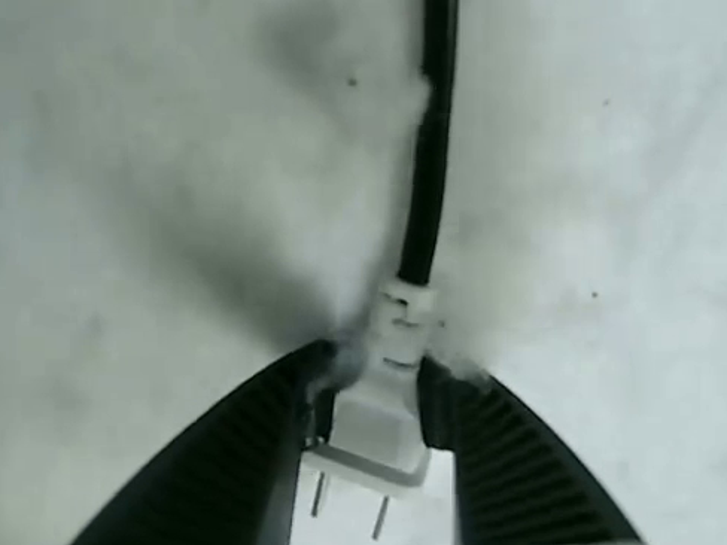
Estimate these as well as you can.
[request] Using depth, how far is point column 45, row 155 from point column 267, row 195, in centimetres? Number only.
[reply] 3.3
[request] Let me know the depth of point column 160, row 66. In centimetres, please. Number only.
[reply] 9.4
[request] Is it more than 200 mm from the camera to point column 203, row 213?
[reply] No.
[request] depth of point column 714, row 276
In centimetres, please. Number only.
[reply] 10.3
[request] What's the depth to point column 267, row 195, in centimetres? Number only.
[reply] 10.2
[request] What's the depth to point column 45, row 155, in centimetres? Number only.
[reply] 10.3
